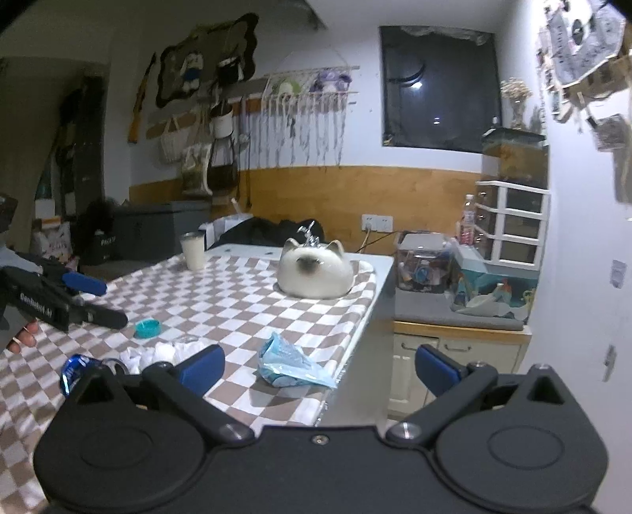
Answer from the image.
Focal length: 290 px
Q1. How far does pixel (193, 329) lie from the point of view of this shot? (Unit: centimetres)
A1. 48.9 centimetres

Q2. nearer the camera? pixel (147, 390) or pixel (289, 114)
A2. pixel (147, 390)

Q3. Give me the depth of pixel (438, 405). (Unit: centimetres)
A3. 6.5 centimetres

